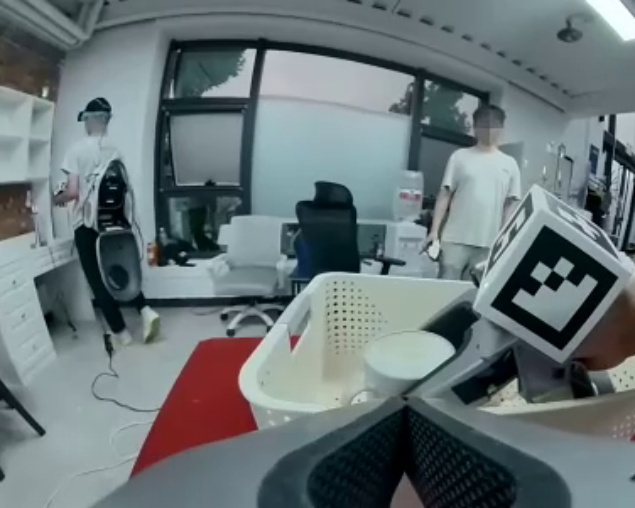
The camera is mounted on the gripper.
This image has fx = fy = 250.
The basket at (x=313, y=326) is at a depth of 0.29 m.
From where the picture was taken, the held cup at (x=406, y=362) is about 0.19 m away.
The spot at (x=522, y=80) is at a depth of 2.01 m.
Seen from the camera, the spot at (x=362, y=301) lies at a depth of 0.35 m.
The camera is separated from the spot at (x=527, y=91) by 2.10 m.
